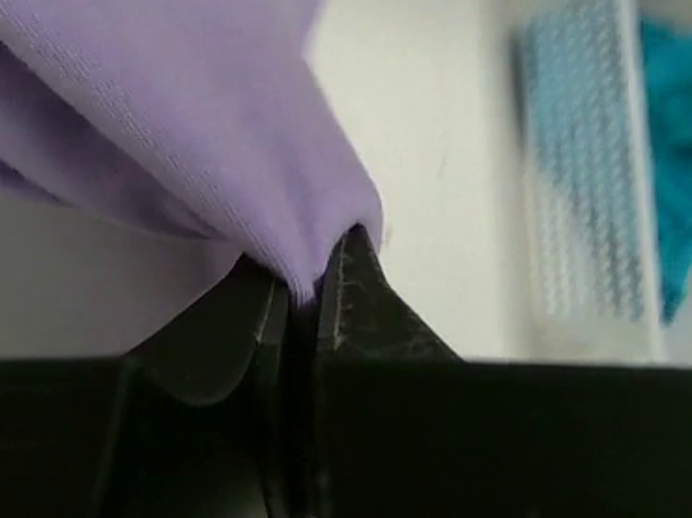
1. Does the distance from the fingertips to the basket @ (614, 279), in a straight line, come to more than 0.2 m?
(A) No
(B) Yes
B
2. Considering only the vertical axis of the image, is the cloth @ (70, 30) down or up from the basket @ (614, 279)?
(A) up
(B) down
A
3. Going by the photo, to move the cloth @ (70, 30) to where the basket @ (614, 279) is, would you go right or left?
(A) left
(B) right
B
